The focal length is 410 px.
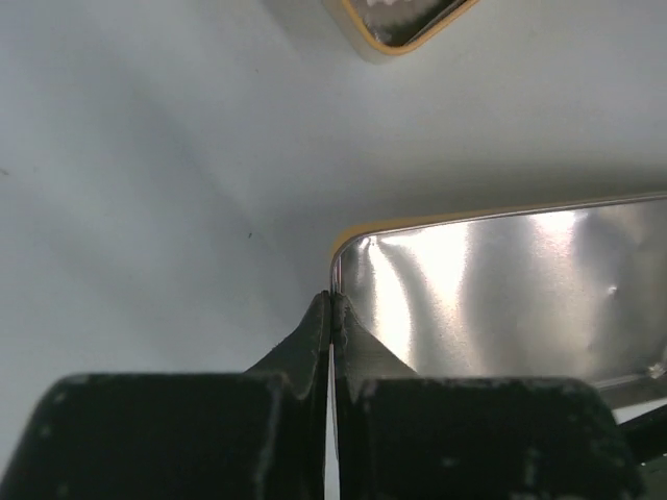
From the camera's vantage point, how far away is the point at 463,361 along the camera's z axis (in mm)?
208

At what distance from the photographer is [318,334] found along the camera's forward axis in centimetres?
10.0

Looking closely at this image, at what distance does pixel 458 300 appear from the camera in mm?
194

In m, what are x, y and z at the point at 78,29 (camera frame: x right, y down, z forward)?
(-0.104, -0.090, 0.163)

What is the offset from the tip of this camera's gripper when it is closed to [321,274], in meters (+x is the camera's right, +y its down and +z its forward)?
(-0.006, -0.007, 0.054)

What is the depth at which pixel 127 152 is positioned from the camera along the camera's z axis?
0.181 m

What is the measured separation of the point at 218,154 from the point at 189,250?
5.0cm

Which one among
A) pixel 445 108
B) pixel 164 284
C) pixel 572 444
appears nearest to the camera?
pixel 572 444

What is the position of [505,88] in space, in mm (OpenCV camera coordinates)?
(71, -70, 171)

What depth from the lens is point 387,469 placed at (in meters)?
0.029

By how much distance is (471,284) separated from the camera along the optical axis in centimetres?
19.2

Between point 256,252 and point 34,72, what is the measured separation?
119mm

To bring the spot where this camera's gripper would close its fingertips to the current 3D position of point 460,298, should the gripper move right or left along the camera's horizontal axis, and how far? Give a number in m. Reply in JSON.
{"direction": "right", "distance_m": 0.060}

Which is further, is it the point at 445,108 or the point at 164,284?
the point at 164,284

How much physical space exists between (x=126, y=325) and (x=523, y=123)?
0.218 metres

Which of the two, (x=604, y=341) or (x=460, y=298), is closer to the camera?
(x=460, y=298)

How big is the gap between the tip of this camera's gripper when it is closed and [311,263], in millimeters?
54

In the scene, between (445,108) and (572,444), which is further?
(445,108)

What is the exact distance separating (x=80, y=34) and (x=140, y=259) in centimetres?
9.9

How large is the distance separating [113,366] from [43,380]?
43 millimetres

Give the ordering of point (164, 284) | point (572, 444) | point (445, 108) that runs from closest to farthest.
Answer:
point (572, 444), point (445, 108), point (164, 284)

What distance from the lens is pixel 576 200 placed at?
18.1cm

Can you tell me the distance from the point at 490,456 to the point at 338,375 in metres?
0.049

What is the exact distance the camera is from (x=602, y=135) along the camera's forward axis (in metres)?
0.178

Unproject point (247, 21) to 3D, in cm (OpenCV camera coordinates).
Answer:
(-3.6, -9.3, 16.2)

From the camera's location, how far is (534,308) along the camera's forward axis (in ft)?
0.668

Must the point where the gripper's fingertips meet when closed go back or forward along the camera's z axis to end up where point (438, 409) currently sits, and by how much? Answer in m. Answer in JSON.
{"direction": "back", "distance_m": 0.117}
